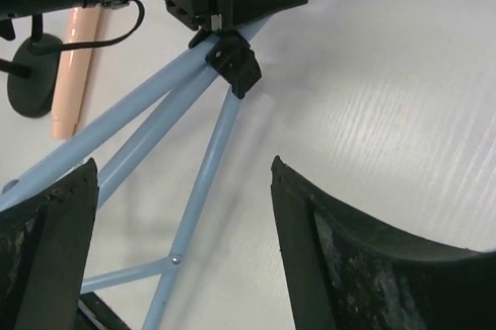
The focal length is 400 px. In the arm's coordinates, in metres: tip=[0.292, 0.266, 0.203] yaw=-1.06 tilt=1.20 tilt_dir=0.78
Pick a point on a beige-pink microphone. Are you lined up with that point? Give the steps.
Beige-pink microphone: at (74, 63)
Spot straight below the gripper: (330, 195)
Offset right in the picture ~ -0.269 m
Offset up in the picture ~ 0.160 m
Picture right, in the arm's axes = (cos(yaw), sin(yaw)) = (cos(-1.06), sin(-1.06)) = (0.489, -0.872)
Picture up, in the arm's axes = (-sin(yaw), cos(yaw)) = (0.872, 0.489)
Move = offset right * picture right + offset up * picture up = -0.269 * (0.489, -0.872) + 0.160 * (0.872, 0.489) = (0.008, 0.313) m
New position = tip + move = (0.292, 0.266) + (0.008, 0.313) = (0.300, 0.579) m
Length of the move = sqrt(0.008**2 + 0.313**2) = 0.313 m
Lined up (within 0.02 m)? 0.313 >= 0.02, so no
